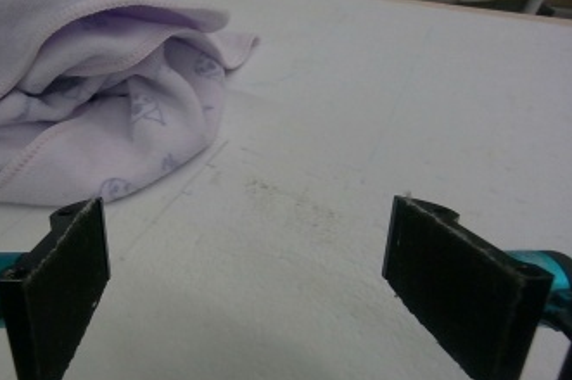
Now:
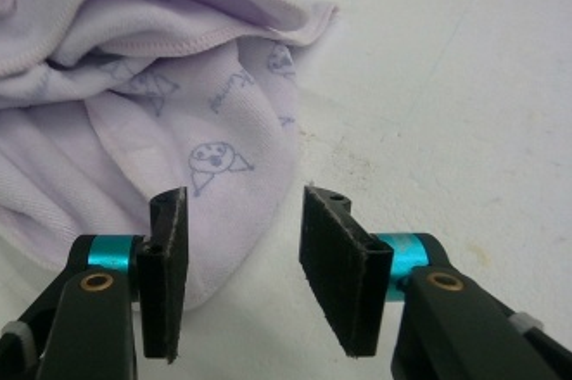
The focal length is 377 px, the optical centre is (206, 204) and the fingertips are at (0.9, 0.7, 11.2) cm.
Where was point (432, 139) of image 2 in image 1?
[396, 183]
